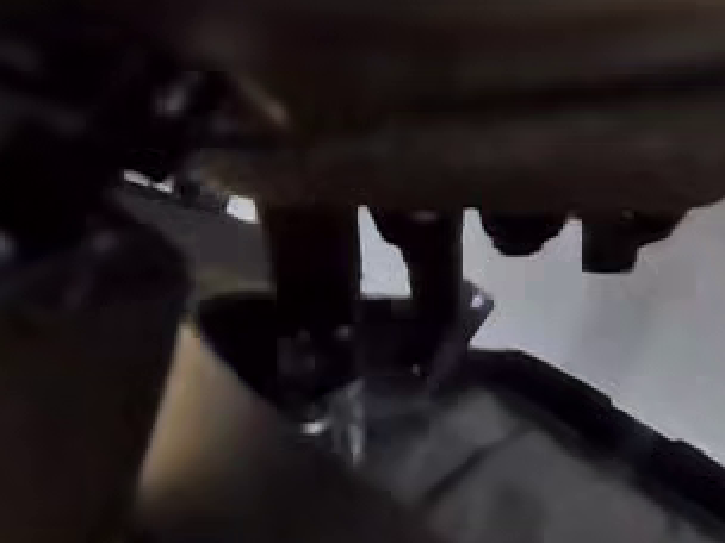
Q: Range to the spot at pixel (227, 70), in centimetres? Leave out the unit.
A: 5.9
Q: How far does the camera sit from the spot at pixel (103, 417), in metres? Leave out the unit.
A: 0.068
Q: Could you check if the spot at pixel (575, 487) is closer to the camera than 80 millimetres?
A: No.
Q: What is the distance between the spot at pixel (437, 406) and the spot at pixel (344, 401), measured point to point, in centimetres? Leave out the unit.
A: 3.5
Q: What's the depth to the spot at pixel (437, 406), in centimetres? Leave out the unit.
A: 17.1
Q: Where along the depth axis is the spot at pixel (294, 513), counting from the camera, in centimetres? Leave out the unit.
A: 8.7
